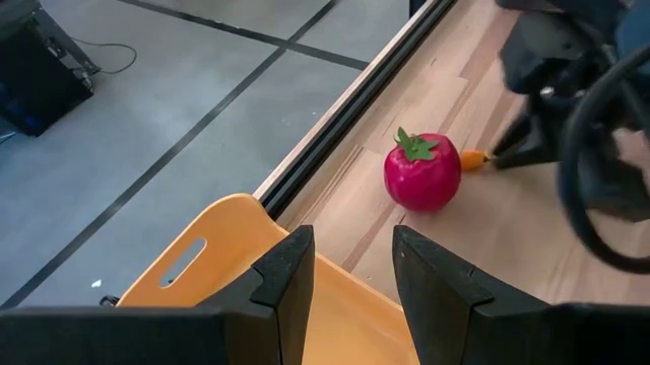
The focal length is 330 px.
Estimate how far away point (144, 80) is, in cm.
225.1
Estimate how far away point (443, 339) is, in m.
0.070
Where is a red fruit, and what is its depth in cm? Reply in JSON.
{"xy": [423, 161], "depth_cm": 26.3}
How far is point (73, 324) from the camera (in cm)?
3.5
